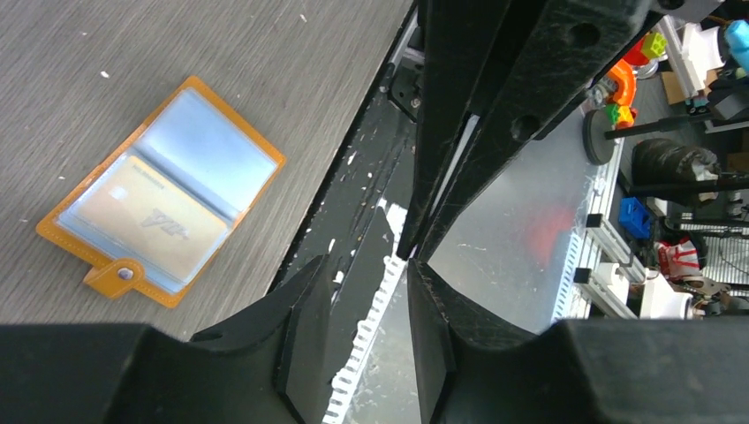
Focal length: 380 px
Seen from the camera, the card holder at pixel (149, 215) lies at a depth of 27.9 cm.
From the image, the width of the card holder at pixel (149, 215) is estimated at 10.3 cm.
